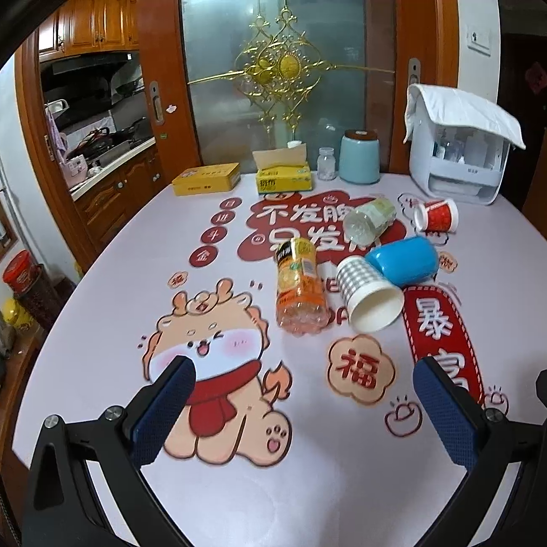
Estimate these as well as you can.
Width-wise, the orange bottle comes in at 5.7 centimetres.
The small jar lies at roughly 63.5 centimetres from the camera.
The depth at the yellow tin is 62.1 centimetres.
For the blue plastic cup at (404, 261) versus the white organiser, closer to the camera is the blue plastic cup.
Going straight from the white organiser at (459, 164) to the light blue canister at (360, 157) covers 25.3 centimetres.
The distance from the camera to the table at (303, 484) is 19.6 centimetres.
